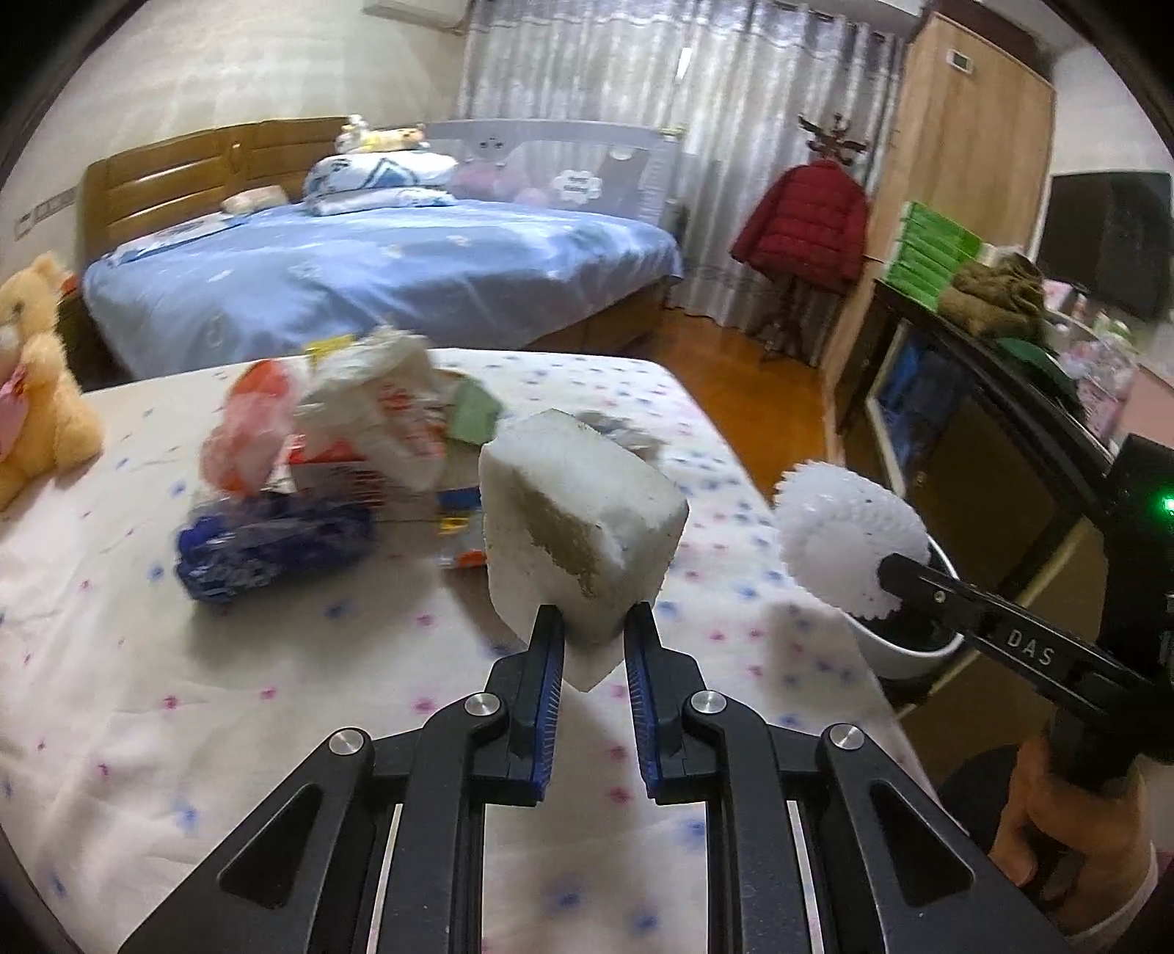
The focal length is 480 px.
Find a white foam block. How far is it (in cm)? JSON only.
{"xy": [585, 525], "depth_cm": 10.3}
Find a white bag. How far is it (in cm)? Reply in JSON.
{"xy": [373, 395], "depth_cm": 19.2}
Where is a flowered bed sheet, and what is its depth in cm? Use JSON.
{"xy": [234, 680], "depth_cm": 16.2}
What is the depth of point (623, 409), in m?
0.40
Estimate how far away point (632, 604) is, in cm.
11.6
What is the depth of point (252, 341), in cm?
44.5
